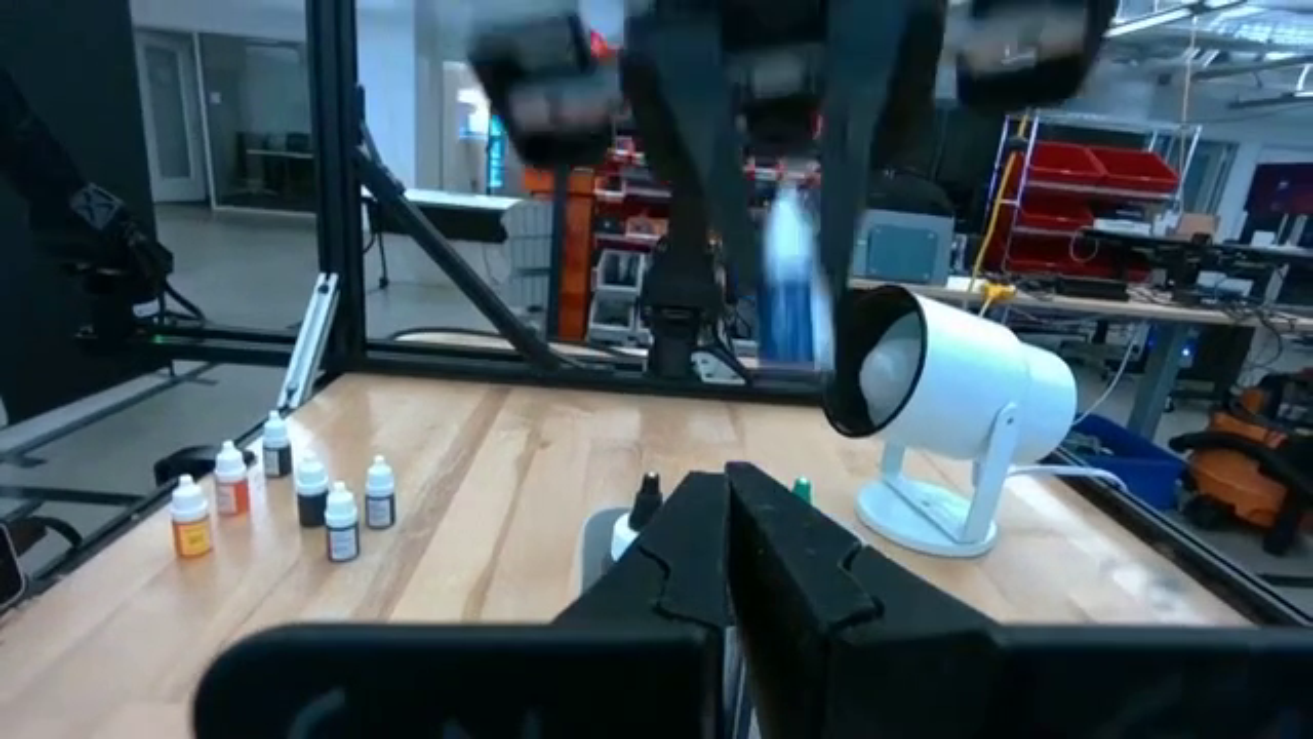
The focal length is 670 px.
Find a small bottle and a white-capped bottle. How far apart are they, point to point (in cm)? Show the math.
Small bottle: pixel (189, 506), depth ≈ 38.8 cm
White-capped bottle: pixel (380, 483), depth ≈ 43.4 cm
Difference across the image ≈ 9.4 cm
Depth difference = 43.4 − 38.8 = 4.6 cm
Distance = √(difference across the image² + depth difference²) = √(9.4² + 4.6²) = 10.5 cm
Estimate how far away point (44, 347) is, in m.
2.354
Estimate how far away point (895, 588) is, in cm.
6.4
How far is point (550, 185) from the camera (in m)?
2.576
